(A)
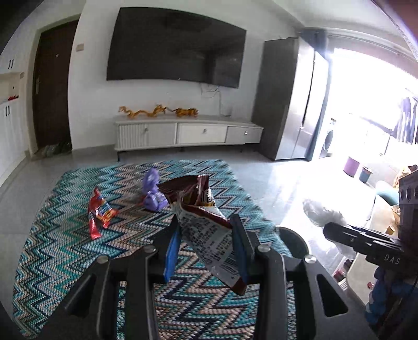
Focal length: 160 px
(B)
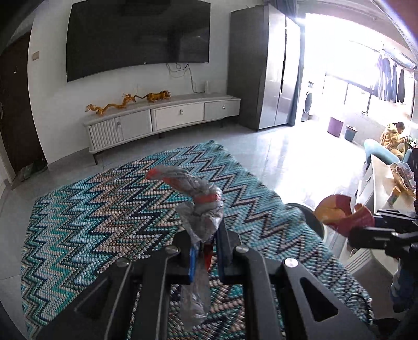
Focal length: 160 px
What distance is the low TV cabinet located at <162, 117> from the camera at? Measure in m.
1.44

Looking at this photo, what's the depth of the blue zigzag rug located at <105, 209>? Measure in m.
0.26

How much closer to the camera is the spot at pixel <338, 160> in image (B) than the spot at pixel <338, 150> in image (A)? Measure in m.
1.34

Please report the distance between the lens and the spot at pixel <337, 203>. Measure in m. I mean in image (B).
0.10

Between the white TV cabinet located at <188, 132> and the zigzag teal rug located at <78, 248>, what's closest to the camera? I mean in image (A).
zigzag teal rug

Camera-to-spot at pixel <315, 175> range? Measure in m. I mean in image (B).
1.21

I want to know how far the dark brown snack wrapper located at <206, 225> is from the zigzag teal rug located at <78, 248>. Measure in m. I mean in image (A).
0.29

